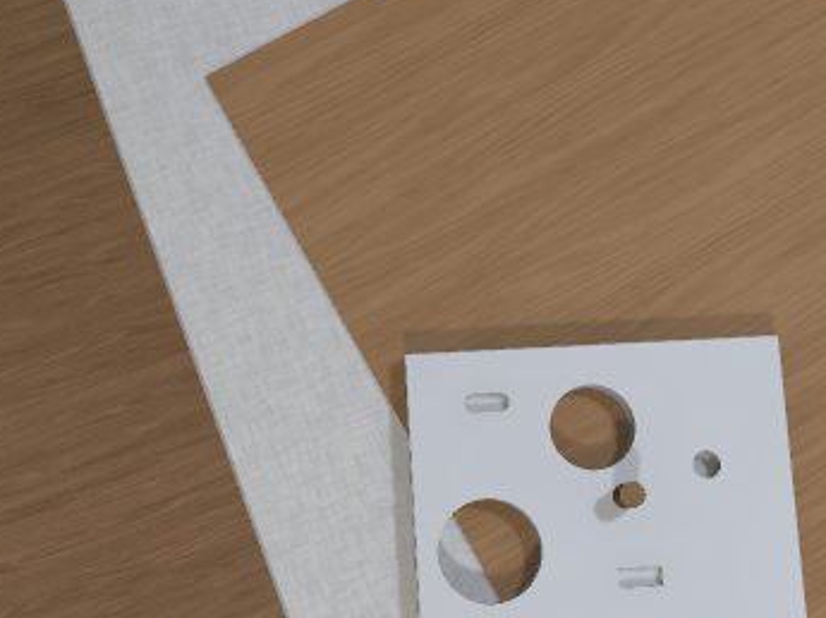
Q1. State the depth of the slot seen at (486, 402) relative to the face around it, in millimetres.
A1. about 5 millimeters

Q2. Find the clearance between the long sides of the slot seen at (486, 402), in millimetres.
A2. about 9 millimeters

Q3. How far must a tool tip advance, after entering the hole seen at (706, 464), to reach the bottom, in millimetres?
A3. about 9 millimeters

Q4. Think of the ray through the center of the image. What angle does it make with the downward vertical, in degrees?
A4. about 12 degrees

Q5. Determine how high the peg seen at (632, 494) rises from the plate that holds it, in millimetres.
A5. about 17 millimeters

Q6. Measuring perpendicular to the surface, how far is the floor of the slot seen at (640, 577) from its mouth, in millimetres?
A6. about 4 millimeters

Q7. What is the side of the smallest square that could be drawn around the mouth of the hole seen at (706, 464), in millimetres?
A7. about 13 millimeters

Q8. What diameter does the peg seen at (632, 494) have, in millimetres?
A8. about 12 millimeters

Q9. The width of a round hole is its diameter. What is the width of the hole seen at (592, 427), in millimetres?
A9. about 42 millimeters

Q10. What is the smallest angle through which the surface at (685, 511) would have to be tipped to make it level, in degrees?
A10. about 0 degrees

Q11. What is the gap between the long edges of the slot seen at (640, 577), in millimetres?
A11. about 9 millimeters

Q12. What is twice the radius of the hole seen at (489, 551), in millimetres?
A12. about 50 millimeters

